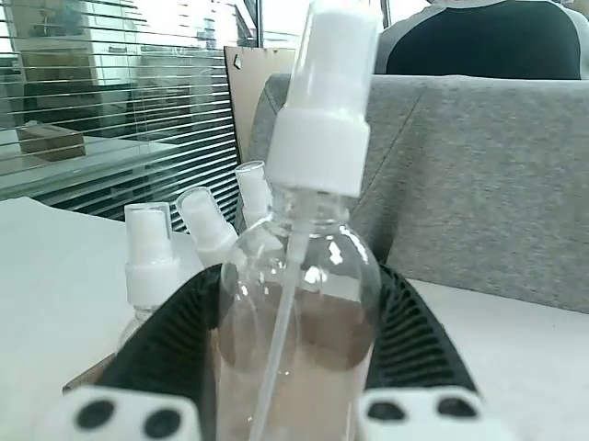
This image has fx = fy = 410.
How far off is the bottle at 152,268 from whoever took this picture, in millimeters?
~165 mm

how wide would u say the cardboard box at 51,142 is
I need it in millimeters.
~75 mm

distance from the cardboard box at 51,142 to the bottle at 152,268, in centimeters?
~82.4 cm

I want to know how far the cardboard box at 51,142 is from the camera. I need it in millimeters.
~836 mm

